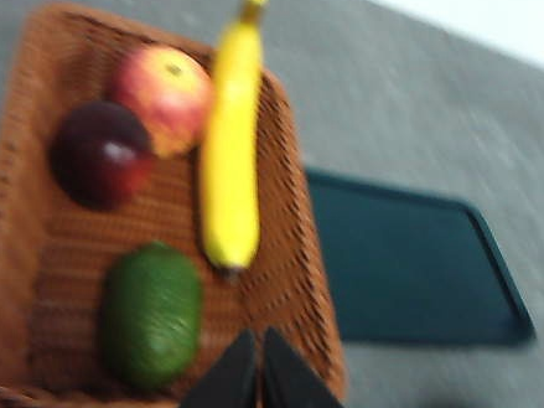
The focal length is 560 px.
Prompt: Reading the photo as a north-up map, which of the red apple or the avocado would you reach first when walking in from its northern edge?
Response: the red apple

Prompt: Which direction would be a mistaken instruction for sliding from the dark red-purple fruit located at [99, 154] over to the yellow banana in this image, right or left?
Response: left

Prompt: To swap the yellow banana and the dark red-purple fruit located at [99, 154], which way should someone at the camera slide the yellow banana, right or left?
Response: left

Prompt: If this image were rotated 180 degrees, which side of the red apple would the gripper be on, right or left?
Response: left

